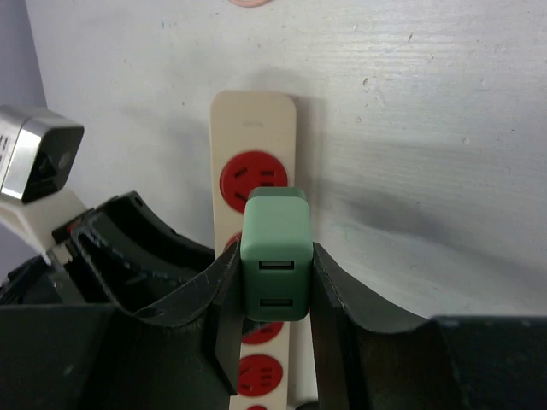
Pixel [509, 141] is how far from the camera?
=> Approx. 13.1 centimetres.
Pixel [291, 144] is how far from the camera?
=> Approx. 17.0 centimetres.
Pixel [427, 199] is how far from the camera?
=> Approx. 15.9 centimetres.
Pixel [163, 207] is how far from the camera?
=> Approx. 33.6 centimetres.
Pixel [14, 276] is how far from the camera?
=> Approx. 19.2 centimetres.
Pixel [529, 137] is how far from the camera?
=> Approx. 12.7 centimetres.
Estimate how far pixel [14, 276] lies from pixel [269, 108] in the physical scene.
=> Approx. 17.4 centimetres.
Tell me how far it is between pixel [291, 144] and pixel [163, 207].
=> Approx. 20.8 centimetres.
